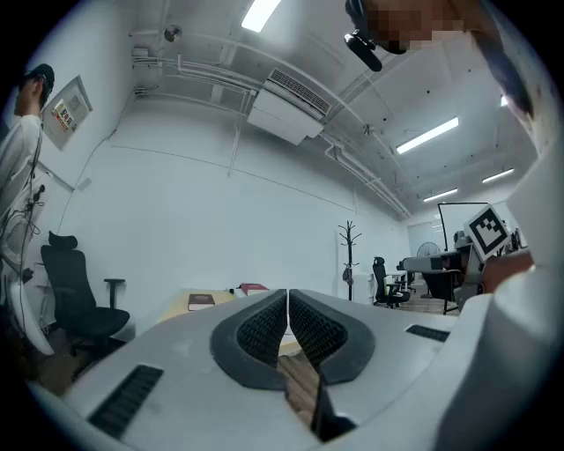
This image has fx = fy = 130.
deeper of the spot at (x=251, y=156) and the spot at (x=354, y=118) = The spot at (x=354, y=118)
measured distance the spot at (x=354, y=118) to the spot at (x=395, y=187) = 3.45 meters
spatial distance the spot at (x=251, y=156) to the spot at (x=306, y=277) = 1.79 meters
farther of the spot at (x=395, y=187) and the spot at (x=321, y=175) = The spot at (x=395, y=187)
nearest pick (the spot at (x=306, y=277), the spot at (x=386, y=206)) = The spot at (x=306, y=277)
